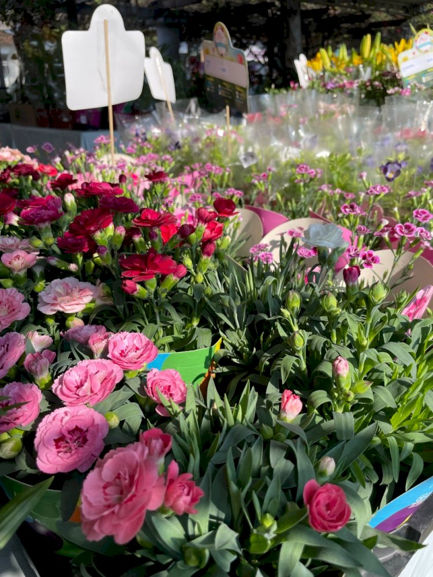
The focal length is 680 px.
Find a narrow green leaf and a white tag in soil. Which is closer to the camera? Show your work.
Narrow green leaf: pixel (394, 457), depth ≈ 48.1 cm
White tag in soil: pixel (95, 63), depth ≈ 93.9 cm
Depths: 48.1 < 93.9
Closer to the camera: narrow green leaf
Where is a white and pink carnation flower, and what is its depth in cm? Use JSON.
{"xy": [121, 493], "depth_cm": 40.7}
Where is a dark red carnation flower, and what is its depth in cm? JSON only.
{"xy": [147, 265], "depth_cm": 53.6}
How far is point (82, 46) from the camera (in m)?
0.917
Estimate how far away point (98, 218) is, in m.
0.584
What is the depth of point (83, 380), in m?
0.475
